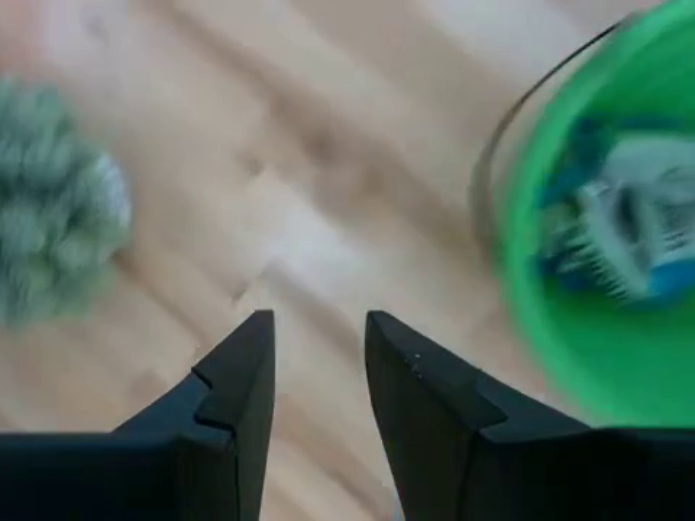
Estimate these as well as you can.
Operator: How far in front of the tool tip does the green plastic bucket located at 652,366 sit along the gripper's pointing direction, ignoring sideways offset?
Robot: 8.2 centimeters
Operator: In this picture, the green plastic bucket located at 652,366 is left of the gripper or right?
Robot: right
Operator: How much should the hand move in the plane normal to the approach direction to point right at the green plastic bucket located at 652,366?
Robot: 15.2 centimeters to the right, then 6.3 centimeters down
